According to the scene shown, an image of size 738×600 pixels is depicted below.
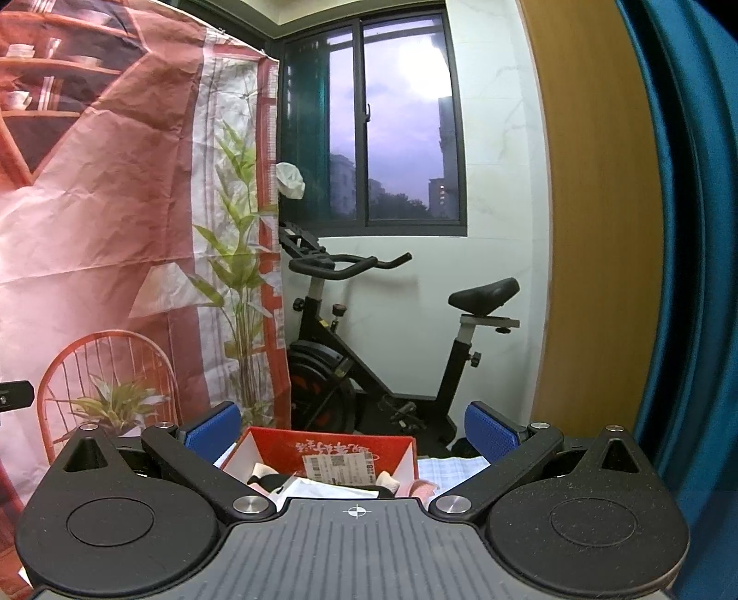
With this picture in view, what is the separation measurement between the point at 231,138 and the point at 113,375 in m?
0.75

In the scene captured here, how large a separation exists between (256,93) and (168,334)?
2.763ft

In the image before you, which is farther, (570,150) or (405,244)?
(405,244)

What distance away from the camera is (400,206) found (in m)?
1.50

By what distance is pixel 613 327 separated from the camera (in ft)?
2.04

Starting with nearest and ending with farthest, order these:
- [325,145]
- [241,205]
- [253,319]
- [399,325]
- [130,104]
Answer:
[130,104], [241,205], [253,319], [399,325], [325,145]

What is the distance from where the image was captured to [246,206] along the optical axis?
1.01 m

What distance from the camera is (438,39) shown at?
1.21 meters

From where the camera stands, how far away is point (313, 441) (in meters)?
0.59

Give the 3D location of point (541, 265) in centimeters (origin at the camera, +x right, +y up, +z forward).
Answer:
(65.5, 19.6, 106.7)

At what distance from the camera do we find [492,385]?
1.37m

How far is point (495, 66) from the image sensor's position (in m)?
1.06

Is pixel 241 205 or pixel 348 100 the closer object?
pixel 241 205

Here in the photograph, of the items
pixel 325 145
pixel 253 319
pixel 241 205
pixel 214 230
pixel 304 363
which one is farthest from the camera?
pixel 325 145

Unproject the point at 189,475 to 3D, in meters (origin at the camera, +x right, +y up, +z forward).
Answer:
(-0.035, -0.033, 0.062)

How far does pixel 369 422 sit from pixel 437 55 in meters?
1.71

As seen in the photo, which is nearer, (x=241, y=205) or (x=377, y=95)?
(x=241, y=205)

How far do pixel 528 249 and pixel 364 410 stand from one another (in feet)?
3.00

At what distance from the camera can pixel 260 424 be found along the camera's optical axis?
1.14 meters

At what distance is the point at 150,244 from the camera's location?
71.0 centimetres

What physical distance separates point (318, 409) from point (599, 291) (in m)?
1.09

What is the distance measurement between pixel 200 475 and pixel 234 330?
1.01m

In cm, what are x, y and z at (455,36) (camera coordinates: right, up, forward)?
(45.3, 127.8, 109.6)
